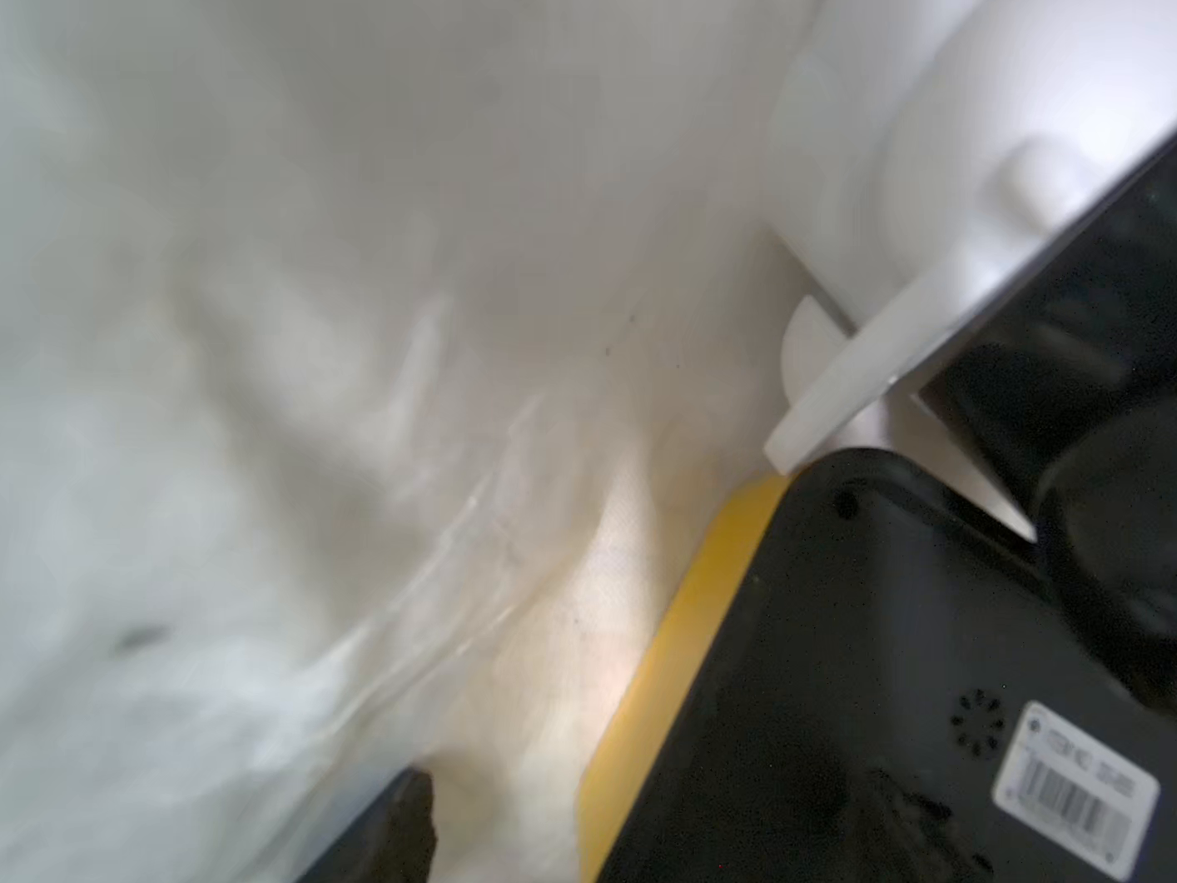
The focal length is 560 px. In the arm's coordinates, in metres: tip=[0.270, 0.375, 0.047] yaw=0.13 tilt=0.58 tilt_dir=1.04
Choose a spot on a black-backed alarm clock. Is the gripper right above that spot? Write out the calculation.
Black-backed alarm clock: pixel (881, 688)
Where the gripper would land: (572, 726)
Offset right in the image: about 0.045 m
Offset up in the image: about 0.017 m
Image right, in the arm's axes = (cos(yaw), sin(yaw)) = (cos(0.13), sin(0.13)) = (0.992, 0.130)
Image up, in the arm's axes = (-sin(yaw), cos(yaw)) = (-0.130, 0.992)
Move = offset right * image right + offset up * image up = 0.045 * (0.992, 0.130) + 0.017 * (-0.130, 0.992) = (0.042, 0.023) m
New position = tip + move = (0.270, 0.375) + (0.042, 0.023) = (0.312, 0.398) m
Distance to move = sqrt(0.042^2 + 0.023^2) = 0.048 m
Lined up (within 0.02 m)? 0.048 >= 0.02, so no
